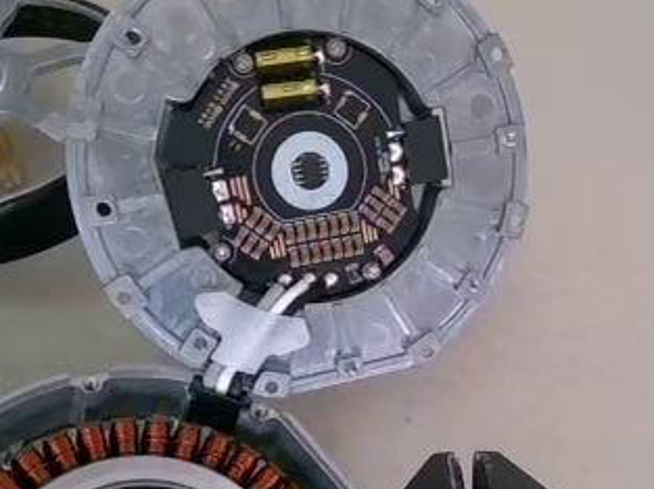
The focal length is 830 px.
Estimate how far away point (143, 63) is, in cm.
15.3
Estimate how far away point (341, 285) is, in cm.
17.6
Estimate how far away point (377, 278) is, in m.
0.178
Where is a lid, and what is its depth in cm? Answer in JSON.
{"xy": [297, 120], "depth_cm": 16.7}
